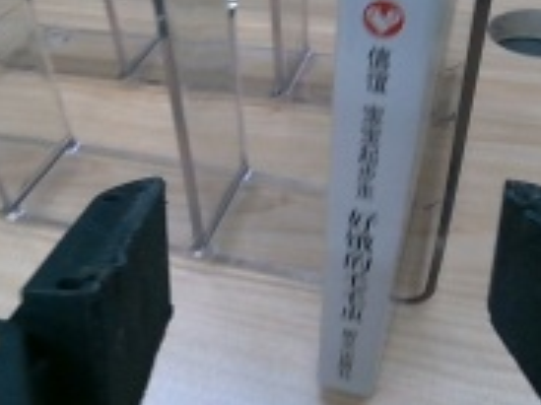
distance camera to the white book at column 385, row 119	118 millimetres
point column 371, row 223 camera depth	136 millimetres
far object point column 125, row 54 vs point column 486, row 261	point column 125, row 54
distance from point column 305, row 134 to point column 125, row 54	101 millimetres
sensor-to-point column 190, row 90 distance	188 millimetres
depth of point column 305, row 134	280 millimetres
